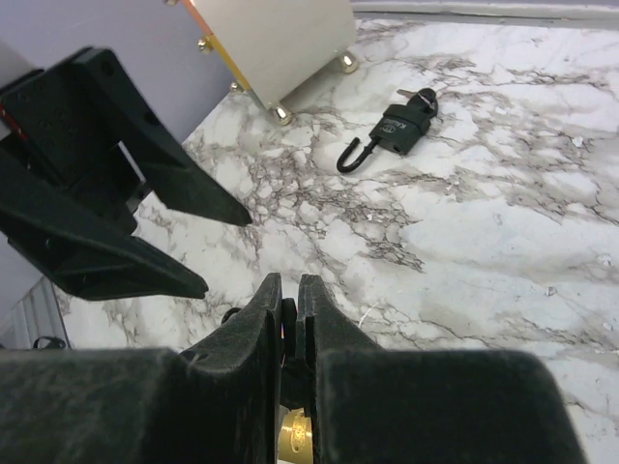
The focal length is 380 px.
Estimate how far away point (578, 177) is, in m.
0.33
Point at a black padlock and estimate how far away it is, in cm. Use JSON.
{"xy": [402, 125], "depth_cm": 42.8}
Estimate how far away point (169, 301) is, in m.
0.51
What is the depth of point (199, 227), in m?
0.56
